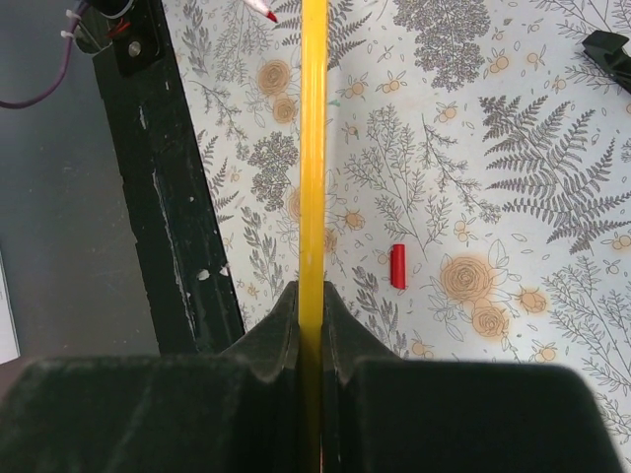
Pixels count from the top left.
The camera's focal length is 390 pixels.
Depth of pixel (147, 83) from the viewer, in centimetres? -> I'd estimate 48.7 cm.
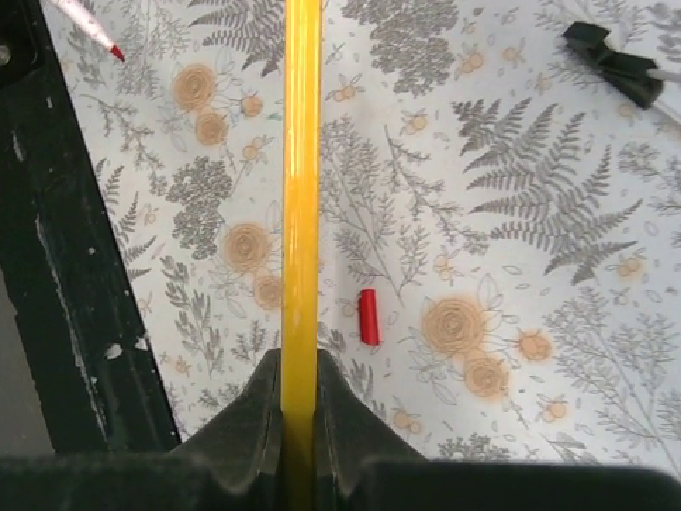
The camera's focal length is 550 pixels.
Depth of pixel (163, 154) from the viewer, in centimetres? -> I'd estimate 46.7 cm.
